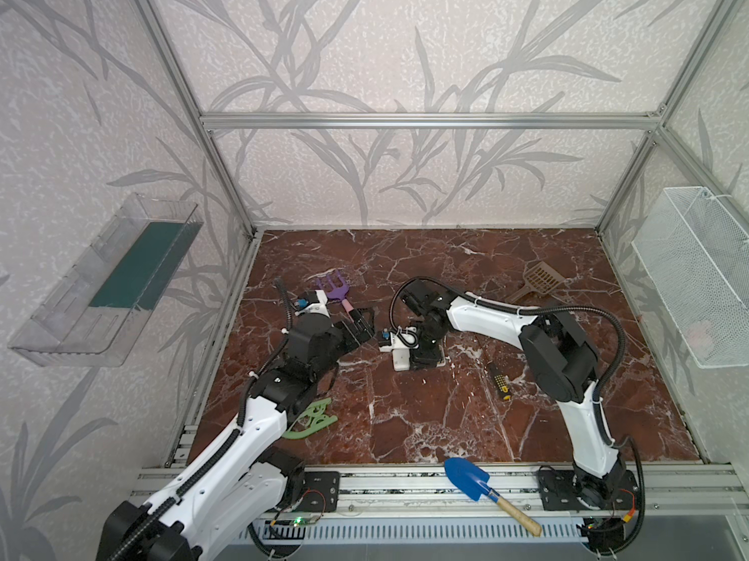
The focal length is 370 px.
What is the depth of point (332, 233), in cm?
124.1
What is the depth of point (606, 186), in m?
1.171
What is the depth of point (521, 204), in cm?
123.2
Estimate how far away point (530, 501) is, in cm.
74.8
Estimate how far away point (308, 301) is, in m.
0.723
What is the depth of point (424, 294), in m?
0.801
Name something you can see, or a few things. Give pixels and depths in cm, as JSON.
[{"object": "black yellow screwdriver", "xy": [500, 381], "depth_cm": 88.8}, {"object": "blue shovel wooden handle", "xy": [472, 479], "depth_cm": 76.9}]
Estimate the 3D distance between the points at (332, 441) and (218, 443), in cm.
38.4
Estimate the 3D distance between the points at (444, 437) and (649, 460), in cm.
44.6
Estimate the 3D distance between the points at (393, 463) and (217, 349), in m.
0.558
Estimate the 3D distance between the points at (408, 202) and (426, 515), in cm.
84.8
